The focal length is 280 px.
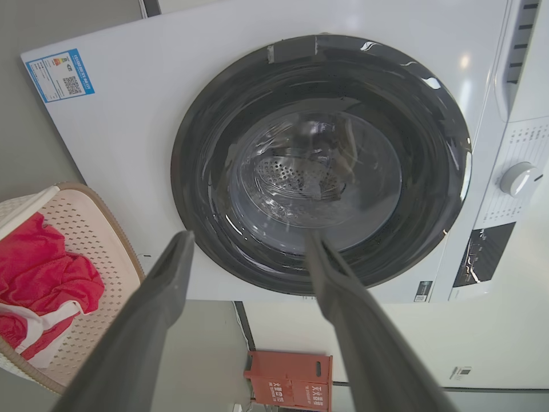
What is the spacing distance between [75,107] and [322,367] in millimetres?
2242

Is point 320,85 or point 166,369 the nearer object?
point 320,85

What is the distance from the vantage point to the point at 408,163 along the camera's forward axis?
1.606 ft

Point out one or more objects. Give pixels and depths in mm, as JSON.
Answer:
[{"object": "red box", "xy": [289, 380], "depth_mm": 1995}]

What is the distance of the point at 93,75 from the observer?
46.0cm

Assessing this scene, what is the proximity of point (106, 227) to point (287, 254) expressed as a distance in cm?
37.1

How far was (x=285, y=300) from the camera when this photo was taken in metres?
0.70

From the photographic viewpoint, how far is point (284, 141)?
20.83 inches

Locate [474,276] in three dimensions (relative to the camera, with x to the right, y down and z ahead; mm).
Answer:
(451, 159, 649)

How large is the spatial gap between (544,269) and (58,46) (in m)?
1.89

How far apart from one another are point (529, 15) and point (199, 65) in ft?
1.53

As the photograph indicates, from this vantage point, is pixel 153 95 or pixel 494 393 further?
pixel 494 393

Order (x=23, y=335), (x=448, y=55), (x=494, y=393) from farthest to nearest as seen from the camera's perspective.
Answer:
(x=494, y=393) → (x=448, y=55) → (x=23, y=335)

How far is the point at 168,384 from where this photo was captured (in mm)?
894

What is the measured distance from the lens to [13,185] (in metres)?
0.44

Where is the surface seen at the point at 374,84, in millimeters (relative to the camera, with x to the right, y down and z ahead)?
(139, -169, 407)

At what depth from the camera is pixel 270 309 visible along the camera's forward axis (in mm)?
1760

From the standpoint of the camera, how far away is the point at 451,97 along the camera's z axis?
1.390 feet
